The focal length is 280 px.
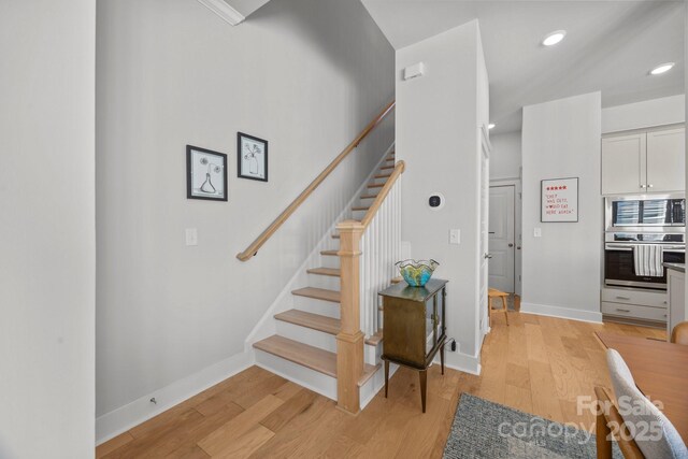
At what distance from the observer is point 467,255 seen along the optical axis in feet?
7.61

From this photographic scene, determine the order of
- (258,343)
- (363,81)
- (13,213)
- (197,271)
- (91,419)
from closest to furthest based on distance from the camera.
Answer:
(13,213)
(91,419)
(197,271)
(258,343)
(363,81)

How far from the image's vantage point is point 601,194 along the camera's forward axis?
3488mm

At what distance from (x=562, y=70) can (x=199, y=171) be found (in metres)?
3.71

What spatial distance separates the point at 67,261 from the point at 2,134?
1.48ft

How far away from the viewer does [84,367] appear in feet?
3.47

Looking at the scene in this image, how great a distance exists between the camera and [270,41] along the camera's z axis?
2.51 meters

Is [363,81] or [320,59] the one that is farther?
[363,81]

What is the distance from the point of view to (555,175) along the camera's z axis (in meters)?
3.68

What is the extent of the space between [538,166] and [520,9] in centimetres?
229

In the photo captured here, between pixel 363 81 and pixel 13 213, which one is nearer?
pixel 13 213

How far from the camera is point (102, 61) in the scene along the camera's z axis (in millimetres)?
1569

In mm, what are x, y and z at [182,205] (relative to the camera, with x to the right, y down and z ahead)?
(-1116, -163, 1915)

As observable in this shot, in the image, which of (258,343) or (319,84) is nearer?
(258,343)

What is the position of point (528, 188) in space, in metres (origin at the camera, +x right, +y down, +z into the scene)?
(2.57, -0.57, 3.87)

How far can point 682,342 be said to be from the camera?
1.18m

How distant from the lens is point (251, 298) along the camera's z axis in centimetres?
240

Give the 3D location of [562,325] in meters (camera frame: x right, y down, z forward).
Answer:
(2.65, 1.16, 3.37)

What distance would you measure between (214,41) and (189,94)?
19.2 inches

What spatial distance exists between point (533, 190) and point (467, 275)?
237cm

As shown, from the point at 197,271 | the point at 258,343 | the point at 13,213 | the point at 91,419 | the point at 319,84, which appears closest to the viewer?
the point at 13,213

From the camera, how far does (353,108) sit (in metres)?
3.71

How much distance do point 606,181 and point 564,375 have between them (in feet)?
8.72
